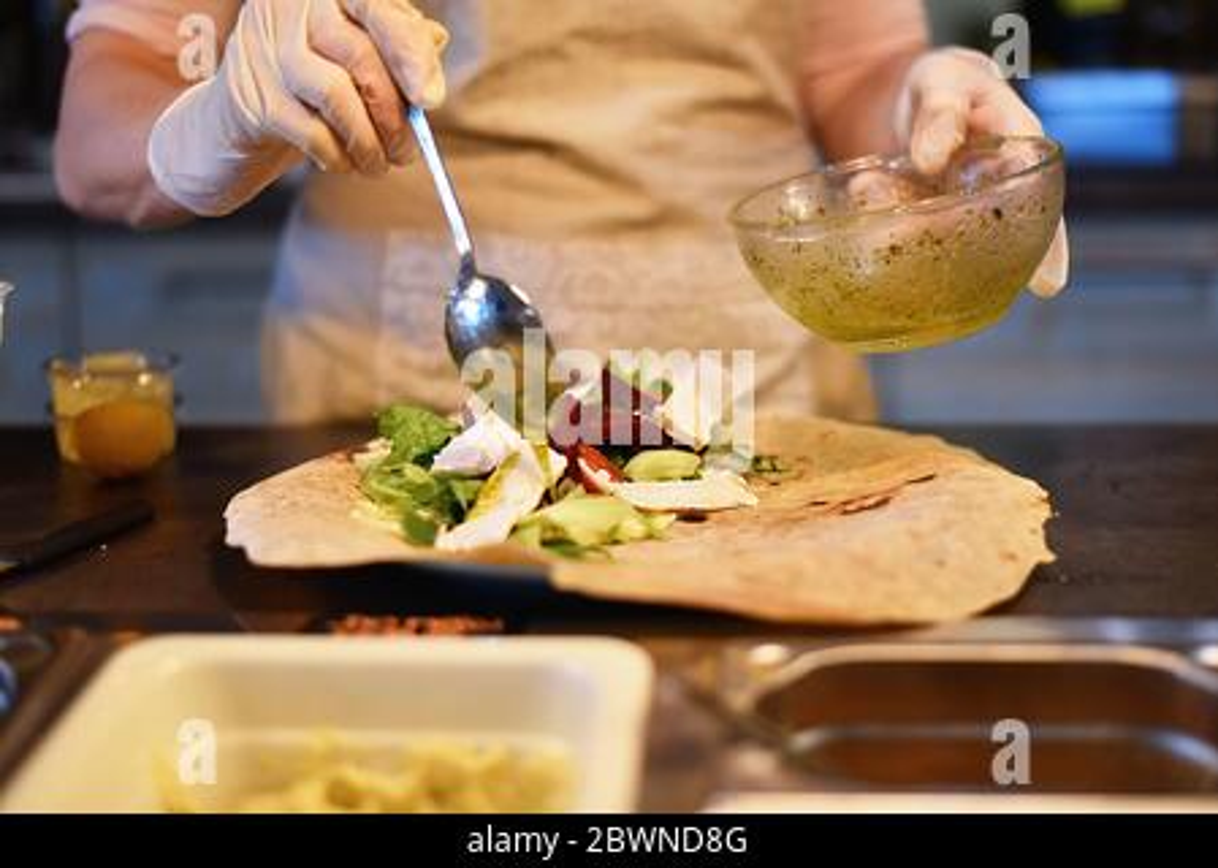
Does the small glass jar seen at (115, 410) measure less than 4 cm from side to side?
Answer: Nope.
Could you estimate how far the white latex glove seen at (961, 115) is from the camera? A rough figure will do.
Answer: I'd estimate 124 cm.
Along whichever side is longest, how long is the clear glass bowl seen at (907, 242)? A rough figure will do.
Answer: Around 13 cm long.
